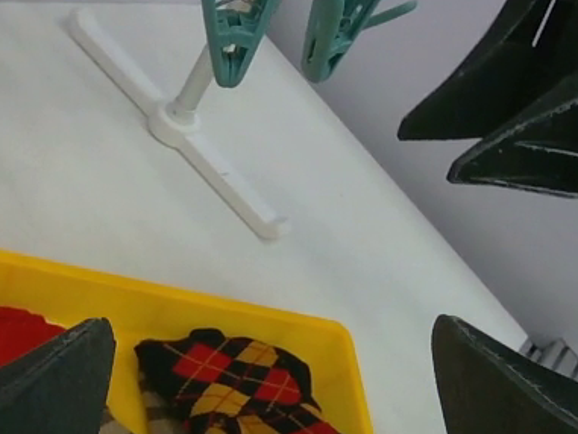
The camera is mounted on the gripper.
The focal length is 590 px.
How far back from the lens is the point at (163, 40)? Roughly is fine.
Approximately 0.82 metres.
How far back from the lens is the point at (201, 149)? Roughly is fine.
Approximately 0.69 metres.
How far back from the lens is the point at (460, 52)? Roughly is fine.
Approximately 0.88 metres.
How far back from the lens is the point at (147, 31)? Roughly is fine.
Approximately 0.81 metres.
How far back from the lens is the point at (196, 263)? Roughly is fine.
Approximately 0.60 metres.
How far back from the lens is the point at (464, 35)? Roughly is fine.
Approximately 0.87 metres.
